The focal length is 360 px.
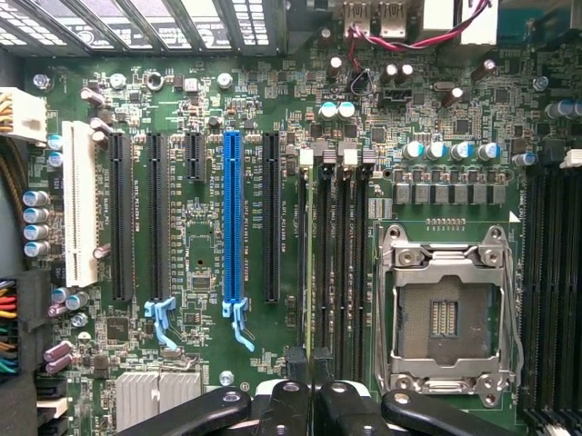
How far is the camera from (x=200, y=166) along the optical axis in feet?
0.627

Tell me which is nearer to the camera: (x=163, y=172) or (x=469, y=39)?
(x=469, y=39)

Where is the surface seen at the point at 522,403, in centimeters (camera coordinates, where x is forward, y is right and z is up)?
(20.2, 13.2, -10.4)

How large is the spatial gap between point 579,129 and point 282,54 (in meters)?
0.170

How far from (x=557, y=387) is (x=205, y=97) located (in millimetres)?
257

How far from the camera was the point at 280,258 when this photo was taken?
20.1cm

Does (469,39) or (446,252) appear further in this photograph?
(446,252)

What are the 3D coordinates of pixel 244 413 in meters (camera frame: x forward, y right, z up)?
(0.086, -0.011, -0.047)

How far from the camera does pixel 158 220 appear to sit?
194mm

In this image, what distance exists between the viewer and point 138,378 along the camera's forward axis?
0.199 meters

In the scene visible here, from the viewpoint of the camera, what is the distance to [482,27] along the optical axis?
166 mm

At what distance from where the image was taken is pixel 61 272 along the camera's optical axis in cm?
19.8

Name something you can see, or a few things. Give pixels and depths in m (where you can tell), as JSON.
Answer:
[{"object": "black slot strip", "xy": [271, 219], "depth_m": 0.196}, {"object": "ram", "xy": [309, 255]}, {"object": "open CPU socket", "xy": [443, 313], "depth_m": 0.200}]

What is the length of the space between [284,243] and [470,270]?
0.336 feet

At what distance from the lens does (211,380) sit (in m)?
0.205

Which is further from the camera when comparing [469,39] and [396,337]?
[396,337]

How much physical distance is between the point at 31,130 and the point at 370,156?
17.8cm

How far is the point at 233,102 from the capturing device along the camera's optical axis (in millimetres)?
197
